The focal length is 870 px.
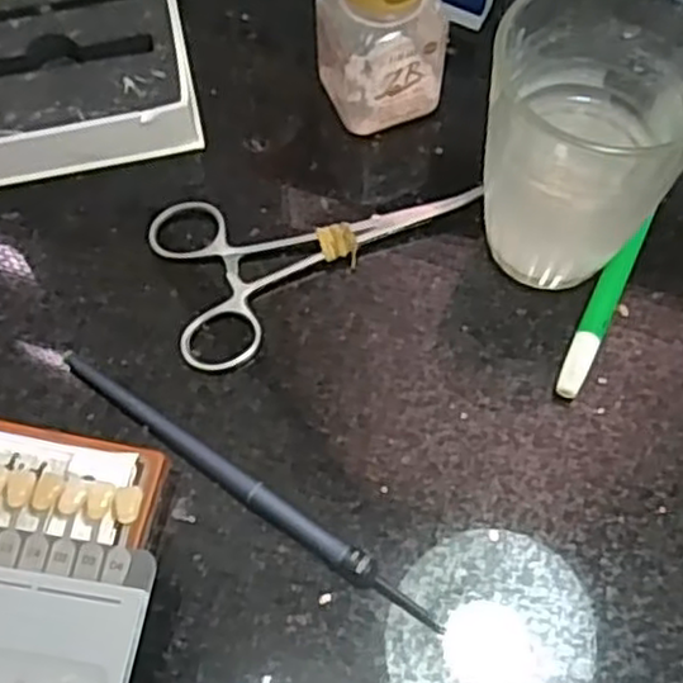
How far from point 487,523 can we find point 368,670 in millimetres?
60

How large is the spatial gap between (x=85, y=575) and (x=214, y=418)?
0.07 meters

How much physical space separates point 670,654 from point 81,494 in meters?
0.18

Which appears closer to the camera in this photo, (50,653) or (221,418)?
(50,653)

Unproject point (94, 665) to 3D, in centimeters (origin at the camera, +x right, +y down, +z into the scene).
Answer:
(-6.8, 9.0, 23.8)

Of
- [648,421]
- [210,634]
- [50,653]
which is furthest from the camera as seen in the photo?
[648,421]

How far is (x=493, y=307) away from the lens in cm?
31.7

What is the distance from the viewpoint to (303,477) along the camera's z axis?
0.949ft

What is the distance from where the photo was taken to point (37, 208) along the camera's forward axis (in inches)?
13.30

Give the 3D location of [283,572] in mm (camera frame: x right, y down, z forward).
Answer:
(-19, 74, 277)

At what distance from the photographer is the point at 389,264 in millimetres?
325

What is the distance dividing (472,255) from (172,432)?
127 millimetres

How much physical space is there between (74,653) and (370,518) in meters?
0.10

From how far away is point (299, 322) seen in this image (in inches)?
12.37

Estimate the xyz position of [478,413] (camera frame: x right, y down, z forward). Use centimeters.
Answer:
(4.7, 2.5, 29.8)

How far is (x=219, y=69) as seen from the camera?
36.5 cm

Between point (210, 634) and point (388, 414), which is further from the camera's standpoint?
point (388, 414)

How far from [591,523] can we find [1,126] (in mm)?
254

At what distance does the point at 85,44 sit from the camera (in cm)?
34.4

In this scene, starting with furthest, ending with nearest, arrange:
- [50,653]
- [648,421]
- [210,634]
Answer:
[648,421] → [210,634] → [50,653]

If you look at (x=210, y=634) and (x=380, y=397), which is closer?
(x=210, y=634)

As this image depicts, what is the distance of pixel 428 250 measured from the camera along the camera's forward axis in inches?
12.88

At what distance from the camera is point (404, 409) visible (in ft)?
0.98
